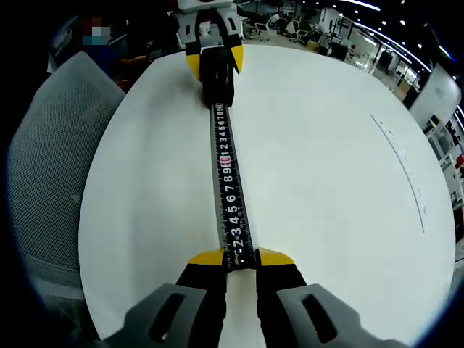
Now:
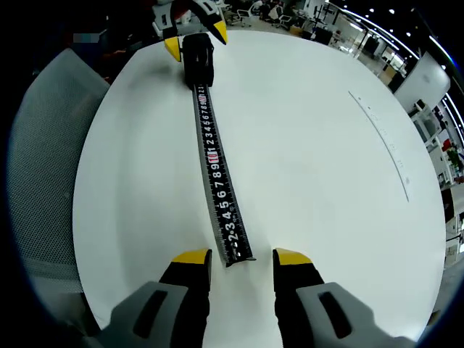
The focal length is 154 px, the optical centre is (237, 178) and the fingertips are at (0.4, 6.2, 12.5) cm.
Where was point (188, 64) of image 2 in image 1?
[206, 82]
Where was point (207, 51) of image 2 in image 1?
[228, 68]
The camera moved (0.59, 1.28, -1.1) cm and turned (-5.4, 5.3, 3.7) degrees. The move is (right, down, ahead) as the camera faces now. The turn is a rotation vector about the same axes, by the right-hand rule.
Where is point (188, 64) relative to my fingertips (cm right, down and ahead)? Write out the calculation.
Same point in image 1: (206, 82)
Lens distortion: too large to triangulate
Depth ≈ 18.3 cm
Right of the camera ≈ -7.7 cm
Down from the camera ≈ -17.8 cm
From the fingertips = (right, down, depth) - fingertips = (-7.7, -17.8, 18.3) - (0.4, 6.2, 12.5) = (-8.1, -24.0, 5.8) cm
Between the fingers? no
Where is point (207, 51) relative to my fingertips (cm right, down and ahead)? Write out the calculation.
Same point in image 1: (228, 68)
Lens distortion: too large to triangulate
Depth ≈ 16.6 cm
Right of the camera ≈ -4.3 cm
Down from the camera ≈ -18.5 cm
From the fingertips = (right, down, depth) - fingertips = (-4.3, -18.5, 16.6) - (0.4, 6.2, 12.5) = (-4.7, -24.7, 4.1) cm
Between the fingers? no
